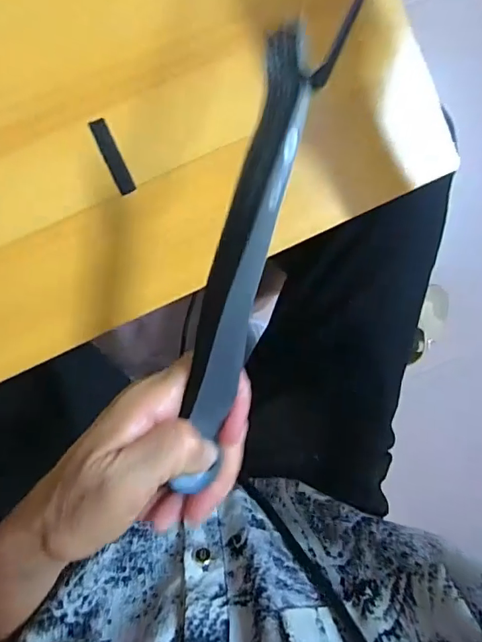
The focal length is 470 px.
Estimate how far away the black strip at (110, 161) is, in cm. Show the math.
Endpoints: (95, 120), (129, 193)
Actual size ~ 5.1 cm
Size in the image = sqrt((129 - 95)**2 + (193 - 120)**2) = 81 px
Depth = focal length * actual size / size in the image = 470 * 5.1 / 81 = 29.6 cm
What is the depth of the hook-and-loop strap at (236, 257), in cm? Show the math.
Endpoints: (298, 26), (197, 433)
Actual size ~ 17.3 cm
Size in the image = sqrt((298 - 197)**2 + (433 - 26)**2) = 419 px
Depth = focal length * actual size / size in the image = 470 * 17.3 / 419 = 19.4 cm
